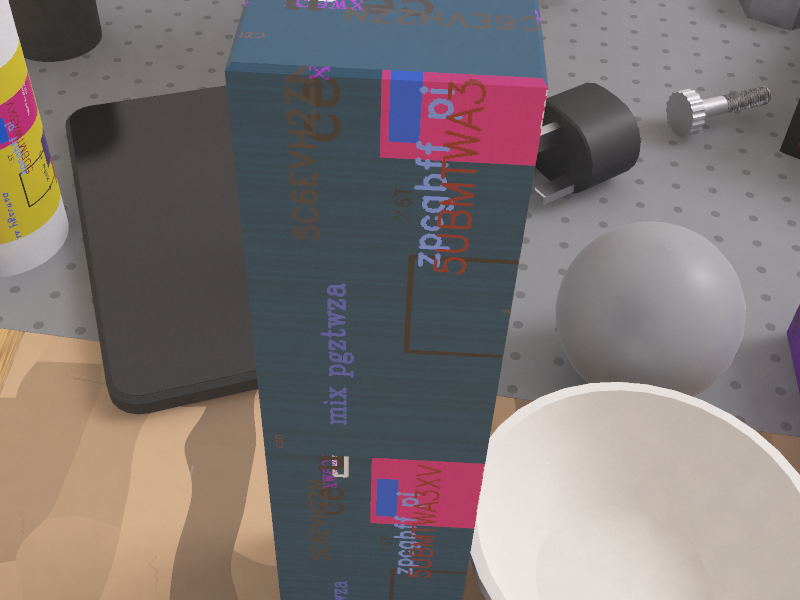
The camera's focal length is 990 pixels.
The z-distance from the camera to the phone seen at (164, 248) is thirty-five centimetres.
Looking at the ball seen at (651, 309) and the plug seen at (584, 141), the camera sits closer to the ball.
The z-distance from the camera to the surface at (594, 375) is thirty centimetres.
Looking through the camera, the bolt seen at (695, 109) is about forty-one centimetres away.
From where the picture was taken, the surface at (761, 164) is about forty-one centimetres away.
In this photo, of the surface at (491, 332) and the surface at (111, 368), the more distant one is the surface at (111, 368).
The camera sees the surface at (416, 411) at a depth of seventeen centimetres.
